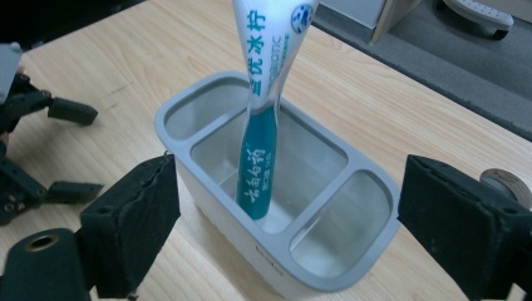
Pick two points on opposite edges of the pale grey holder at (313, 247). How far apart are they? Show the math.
Actual size: about 14.8 cm
Edges: (188, 89), (368, 269)
Apparent size = sqrt((368 - 188)^2 + (269 - 89)^2) = 255 px
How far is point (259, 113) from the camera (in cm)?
14.8
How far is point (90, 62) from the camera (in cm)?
35.4
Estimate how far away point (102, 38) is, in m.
0.38
